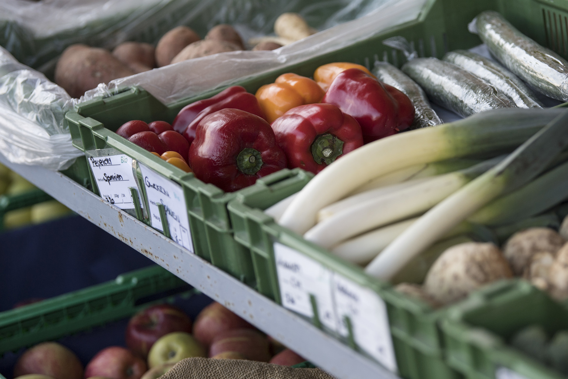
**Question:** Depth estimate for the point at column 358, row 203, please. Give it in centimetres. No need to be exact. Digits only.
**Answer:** 97

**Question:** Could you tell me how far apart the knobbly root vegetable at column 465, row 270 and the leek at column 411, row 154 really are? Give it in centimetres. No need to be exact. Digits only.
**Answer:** 18

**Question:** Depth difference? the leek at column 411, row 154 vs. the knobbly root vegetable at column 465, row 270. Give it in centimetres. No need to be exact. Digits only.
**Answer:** 15

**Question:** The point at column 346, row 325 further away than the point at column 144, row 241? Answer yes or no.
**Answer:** No

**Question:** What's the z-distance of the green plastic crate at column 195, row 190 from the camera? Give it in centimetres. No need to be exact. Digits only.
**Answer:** 101

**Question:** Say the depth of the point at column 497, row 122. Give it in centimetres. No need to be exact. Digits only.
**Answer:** 102

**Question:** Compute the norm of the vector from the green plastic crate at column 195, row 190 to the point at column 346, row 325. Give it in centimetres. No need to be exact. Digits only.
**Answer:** 23

